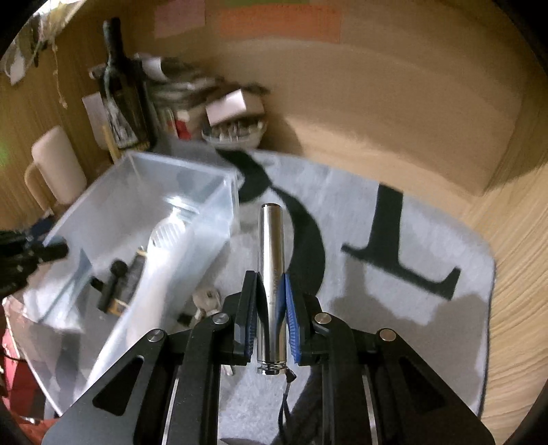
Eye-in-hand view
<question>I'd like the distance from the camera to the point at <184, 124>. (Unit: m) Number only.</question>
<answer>0.302</answer>
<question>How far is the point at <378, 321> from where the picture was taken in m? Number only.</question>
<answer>0.171</answer>
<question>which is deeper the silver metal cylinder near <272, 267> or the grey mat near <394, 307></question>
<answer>grey mat</answer>
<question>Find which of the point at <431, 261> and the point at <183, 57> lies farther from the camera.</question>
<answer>point at <183, 57></answer>
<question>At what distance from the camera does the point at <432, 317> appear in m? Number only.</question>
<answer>0.165</answer>
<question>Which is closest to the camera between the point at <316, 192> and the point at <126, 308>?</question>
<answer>point at <126, 308></answer>
